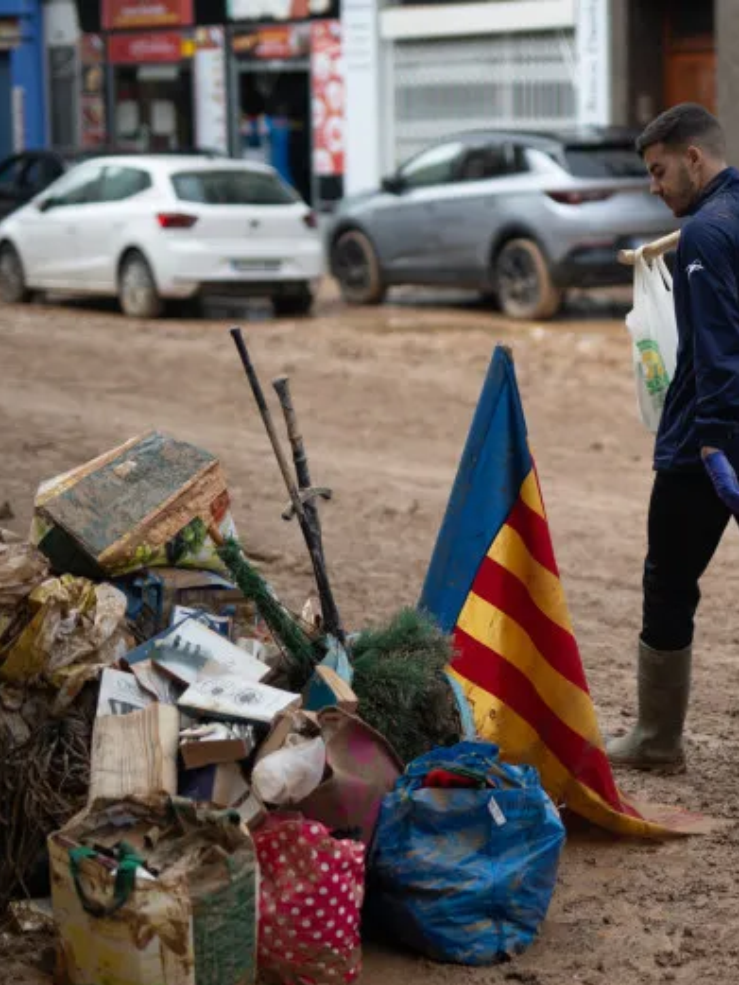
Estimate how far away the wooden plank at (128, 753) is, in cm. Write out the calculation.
Edges: (148, 703), (148, 802)
True size ≈ 23.5 cm
Size in the image = 802 - 703 = 99 px
Focal length ≈ 1910 px
Depth = focal length × true size / size in the image = 1910 × 23.5 / 99 = 453.4 cm
